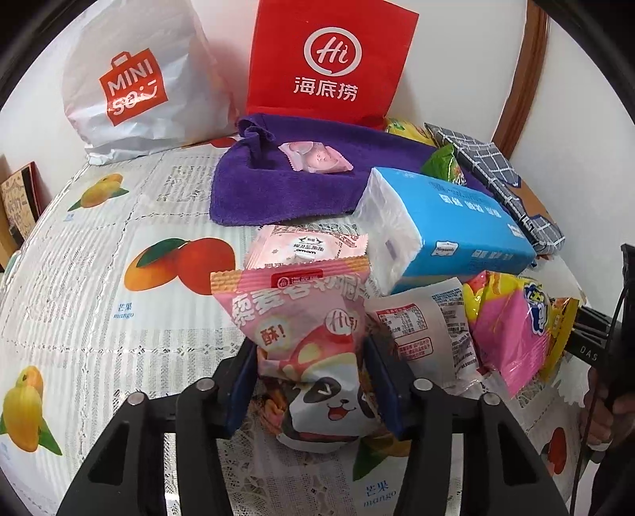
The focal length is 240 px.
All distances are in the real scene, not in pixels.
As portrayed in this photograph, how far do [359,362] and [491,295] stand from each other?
0.095 meters

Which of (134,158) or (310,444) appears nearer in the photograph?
(310,444)

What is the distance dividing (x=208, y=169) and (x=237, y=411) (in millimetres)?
253

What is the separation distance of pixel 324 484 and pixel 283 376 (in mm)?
57

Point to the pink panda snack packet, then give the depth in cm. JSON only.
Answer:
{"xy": [314, 357], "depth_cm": 9.0}

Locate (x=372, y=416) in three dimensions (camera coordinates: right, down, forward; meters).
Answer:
(0.024, 0.056, 0.084)

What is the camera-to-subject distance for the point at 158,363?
10.5 cm

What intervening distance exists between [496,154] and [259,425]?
661 mm

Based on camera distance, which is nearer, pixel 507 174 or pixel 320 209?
pixel 320 209

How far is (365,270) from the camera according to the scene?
0.119 meters

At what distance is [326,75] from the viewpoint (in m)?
0.266

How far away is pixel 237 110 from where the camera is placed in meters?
0.322

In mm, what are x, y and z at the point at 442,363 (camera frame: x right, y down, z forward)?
(71, 48, 114)

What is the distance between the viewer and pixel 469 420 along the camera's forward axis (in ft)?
0.191

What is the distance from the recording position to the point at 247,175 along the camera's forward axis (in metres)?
0.171

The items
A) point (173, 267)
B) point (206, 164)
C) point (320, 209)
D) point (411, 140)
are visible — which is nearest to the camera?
point (173, 267)

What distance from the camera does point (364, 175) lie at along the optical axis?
0.275 meters

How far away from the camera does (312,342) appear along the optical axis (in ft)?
0.302

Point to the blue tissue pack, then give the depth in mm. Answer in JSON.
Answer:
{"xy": [445, 222], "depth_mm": 133}
